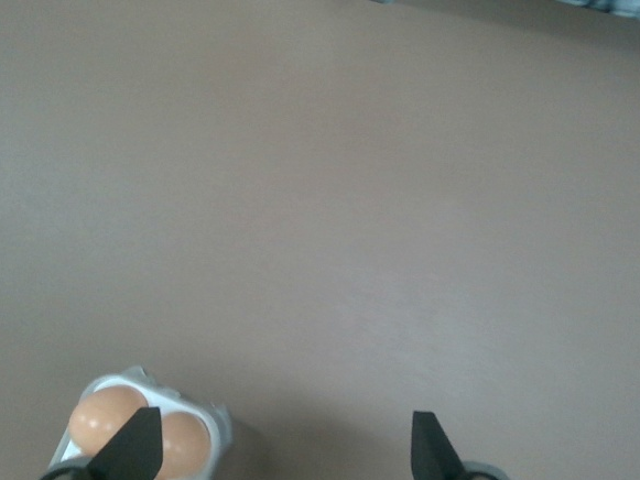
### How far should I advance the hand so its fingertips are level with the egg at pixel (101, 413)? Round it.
9 cm

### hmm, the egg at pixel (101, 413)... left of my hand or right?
Left

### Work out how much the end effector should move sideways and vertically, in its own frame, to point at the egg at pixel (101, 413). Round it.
12 cm left, 4 cm down

